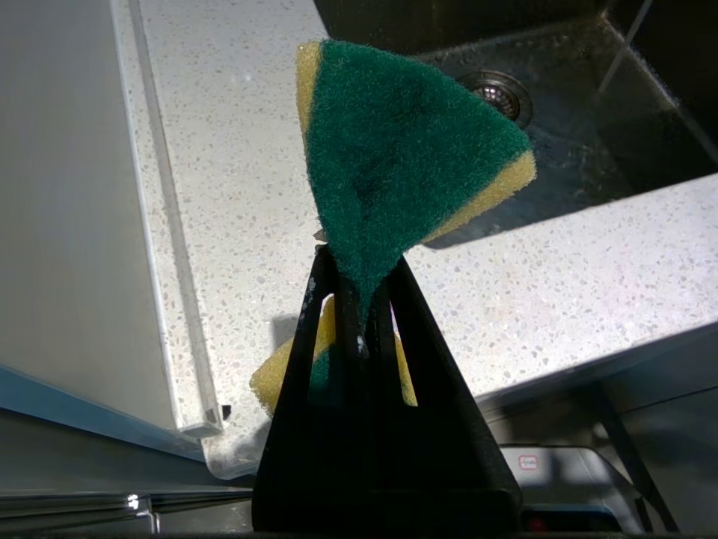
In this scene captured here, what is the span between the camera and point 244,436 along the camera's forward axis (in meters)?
0.28

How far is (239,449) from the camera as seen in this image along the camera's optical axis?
0.28 meters

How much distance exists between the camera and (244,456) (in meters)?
0.28

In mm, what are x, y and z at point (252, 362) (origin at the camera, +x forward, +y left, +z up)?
(298, 67, -58)

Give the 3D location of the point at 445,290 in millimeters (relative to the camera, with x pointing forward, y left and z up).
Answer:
(321, -55, -14)

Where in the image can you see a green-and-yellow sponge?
[404, 149]

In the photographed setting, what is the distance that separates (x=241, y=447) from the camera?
27.9 cm

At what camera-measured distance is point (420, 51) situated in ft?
2.18

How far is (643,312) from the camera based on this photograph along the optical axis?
32.8 centimetres

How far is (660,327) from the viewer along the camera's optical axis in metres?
0.32

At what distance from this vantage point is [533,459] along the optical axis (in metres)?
0.94
